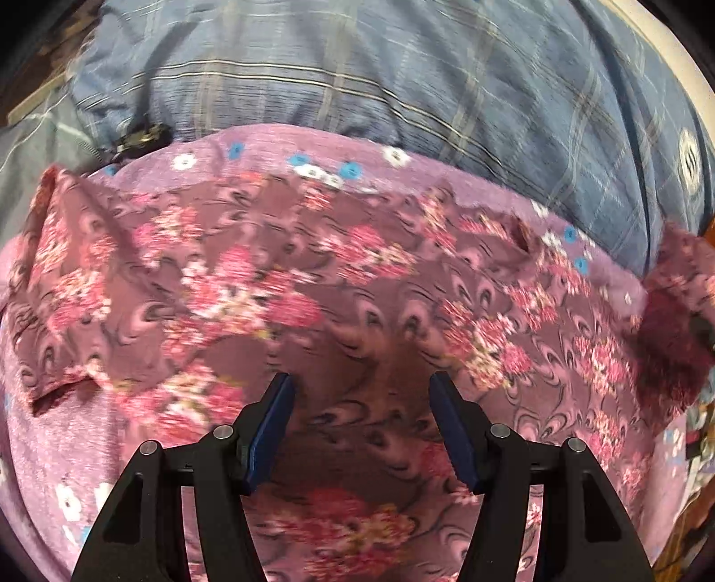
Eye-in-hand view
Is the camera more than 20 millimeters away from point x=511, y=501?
yes
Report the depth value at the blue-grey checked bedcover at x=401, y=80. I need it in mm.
230 millimeters, roughly.
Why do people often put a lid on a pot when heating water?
A lid keeps the heat in, so the water boils sooner.
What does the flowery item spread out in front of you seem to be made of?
It seems to be made of soft, thin fabric.
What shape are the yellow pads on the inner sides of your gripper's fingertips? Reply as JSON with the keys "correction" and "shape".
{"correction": "The pads are blue, not yellow.", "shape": "roughly rectangular"}
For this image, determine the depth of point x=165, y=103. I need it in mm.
239 millimeters or so.
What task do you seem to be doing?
Handling or folding a floral garment
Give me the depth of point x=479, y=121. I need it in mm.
Point x=479, y=121 sits about 243 millimeters away.
